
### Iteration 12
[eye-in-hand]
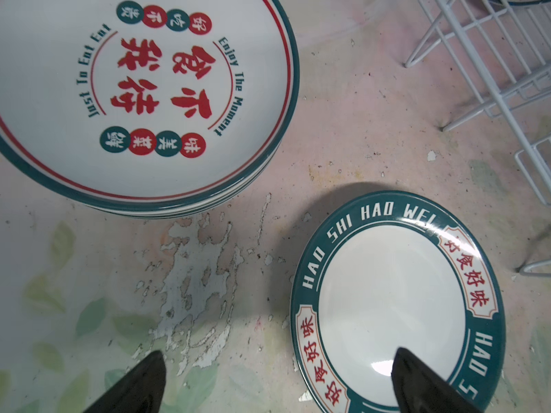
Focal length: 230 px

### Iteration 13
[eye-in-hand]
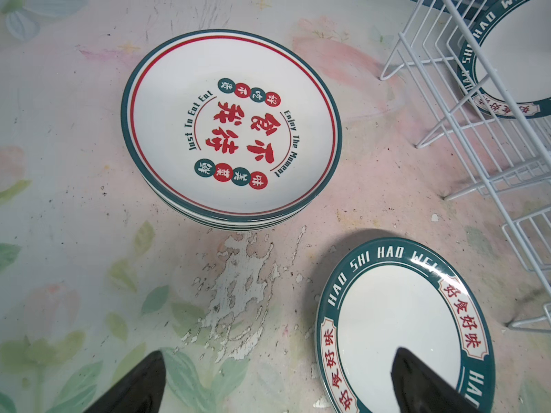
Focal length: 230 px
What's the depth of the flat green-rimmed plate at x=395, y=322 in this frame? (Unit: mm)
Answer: 229
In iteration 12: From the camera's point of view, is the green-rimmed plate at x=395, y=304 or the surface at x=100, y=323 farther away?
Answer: green-rimmed plate at x=395, y=304
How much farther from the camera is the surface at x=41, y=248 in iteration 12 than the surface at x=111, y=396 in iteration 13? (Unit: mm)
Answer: 106
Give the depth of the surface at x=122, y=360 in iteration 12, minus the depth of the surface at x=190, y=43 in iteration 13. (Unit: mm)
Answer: -90
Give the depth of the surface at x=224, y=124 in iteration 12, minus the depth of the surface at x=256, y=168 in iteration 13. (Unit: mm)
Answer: -52
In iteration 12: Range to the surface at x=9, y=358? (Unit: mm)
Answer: 148
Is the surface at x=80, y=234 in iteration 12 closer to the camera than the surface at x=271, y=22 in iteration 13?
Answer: Yep.
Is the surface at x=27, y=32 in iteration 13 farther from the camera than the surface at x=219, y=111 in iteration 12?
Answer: Yep.
